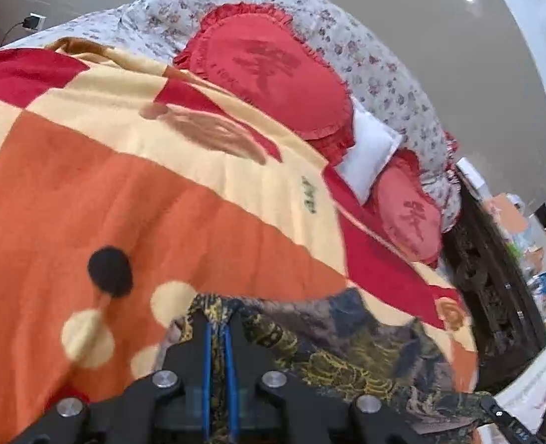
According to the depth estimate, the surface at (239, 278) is 0.205 meters from the camera.
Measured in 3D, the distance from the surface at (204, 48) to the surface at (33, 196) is 0.550 meters.
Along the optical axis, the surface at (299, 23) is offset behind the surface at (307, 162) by 0.242 meters.
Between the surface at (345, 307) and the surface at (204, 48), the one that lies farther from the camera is the surface at (204, 48).
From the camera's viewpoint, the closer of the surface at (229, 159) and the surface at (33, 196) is the surface at (33, 196).
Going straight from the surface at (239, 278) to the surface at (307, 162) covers 0.268 meters.
